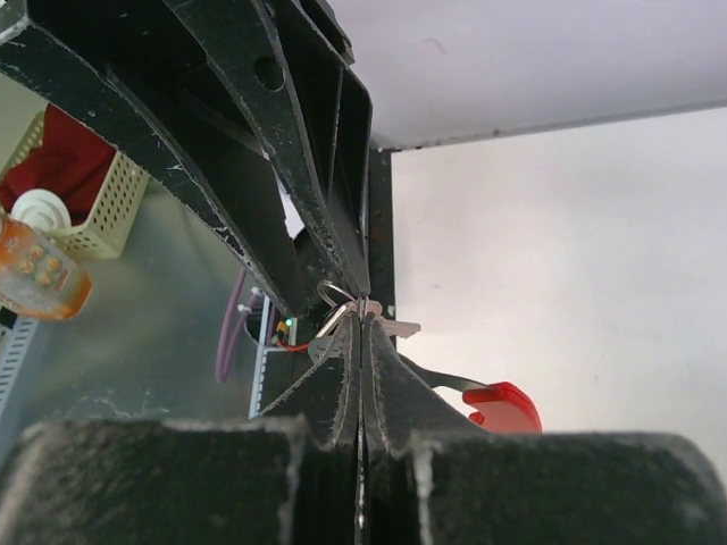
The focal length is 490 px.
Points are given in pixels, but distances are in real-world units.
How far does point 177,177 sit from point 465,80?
612mm

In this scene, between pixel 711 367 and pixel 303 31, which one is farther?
pixel 711 367

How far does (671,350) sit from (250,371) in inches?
17.79

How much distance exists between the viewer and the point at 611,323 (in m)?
0.52

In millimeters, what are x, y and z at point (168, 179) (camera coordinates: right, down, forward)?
(-62, -30, 156)

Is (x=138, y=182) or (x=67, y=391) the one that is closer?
(x=67, y=391)

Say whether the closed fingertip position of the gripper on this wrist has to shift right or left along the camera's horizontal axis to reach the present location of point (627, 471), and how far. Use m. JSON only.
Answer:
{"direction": "right", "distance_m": 0.018}

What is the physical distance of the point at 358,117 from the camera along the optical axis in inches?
7.41

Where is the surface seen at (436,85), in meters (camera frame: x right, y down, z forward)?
(0.104, -0.264, 0.690)

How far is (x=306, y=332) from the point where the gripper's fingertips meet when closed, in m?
0.44

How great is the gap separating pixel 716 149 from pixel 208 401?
69.3cm

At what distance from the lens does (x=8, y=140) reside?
0.87 m

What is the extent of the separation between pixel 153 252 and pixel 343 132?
23.33 inches

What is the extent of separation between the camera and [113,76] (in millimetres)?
134

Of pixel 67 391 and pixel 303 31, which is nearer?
pixel 303 31

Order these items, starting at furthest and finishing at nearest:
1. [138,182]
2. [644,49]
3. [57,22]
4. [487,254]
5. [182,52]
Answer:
1. [138,182]
2. [644,49]
3. [487,254]
4. [182,52]
5. [57,22]

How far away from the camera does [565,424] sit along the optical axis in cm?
47.5

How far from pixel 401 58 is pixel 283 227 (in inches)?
21.72

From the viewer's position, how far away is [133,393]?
1.912 ft

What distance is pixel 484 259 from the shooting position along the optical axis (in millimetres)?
592

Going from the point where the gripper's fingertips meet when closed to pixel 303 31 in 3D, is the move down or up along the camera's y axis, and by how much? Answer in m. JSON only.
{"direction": "up", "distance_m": 0.092}

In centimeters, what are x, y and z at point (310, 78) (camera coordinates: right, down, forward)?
(-1.8, -6.6, 16.8)

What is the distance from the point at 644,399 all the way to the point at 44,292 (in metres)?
0.69

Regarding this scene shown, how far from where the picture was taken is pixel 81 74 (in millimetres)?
131

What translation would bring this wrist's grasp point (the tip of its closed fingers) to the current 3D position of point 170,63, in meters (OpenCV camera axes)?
(-0.059, -0.082, 0.001)

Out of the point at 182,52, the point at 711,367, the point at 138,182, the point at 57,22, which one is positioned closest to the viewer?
the point at 57,22

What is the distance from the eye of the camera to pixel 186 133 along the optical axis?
154 mm
